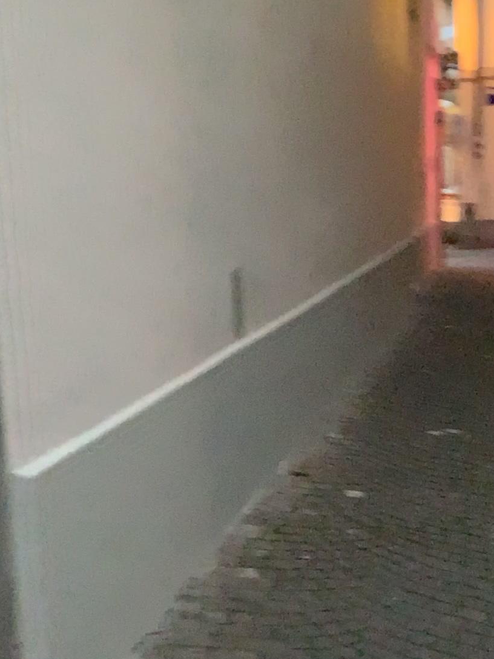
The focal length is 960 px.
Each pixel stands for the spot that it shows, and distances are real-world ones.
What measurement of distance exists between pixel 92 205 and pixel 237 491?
1680 millimetres

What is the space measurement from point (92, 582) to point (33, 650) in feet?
1.16

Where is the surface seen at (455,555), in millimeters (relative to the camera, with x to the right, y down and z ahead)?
(734, 796, 3492)

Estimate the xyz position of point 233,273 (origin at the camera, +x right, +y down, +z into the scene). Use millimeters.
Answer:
(-59, -237, 4073)

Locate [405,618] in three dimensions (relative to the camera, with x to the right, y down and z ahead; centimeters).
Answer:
(47, 87, 296)

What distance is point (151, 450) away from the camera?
3016mm

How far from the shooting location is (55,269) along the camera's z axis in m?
2.43

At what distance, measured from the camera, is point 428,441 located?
192 inches

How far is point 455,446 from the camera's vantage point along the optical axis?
4820 mm

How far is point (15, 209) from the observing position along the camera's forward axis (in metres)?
2.22

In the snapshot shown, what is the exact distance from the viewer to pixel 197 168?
3583mm

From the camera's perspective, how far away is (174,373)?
3.29m

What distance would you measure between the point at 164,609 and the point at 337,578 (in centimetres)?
62

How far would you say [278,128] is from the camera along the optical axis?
4.82 m

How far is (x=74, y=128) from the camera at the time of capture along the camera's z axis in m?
2.54
